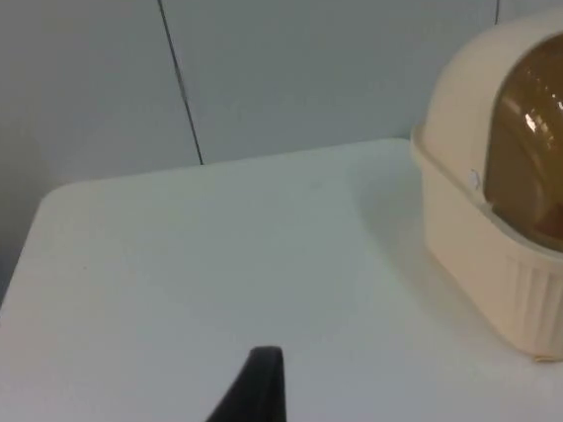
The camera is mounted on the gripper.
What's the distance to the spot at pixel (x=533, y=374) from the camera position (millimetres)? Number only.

508

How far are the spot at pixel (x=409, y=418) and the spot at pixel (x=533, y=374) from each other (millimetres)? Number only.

116

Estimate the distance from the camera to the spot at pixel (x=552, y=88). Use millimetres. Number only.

450

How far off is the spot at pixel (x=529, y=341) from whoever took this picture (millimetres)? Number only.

509

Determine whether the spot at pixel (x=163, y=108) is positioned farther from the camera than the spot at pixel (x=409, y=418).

Yep.

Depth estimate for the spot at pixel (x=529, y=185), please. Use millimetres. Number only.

469

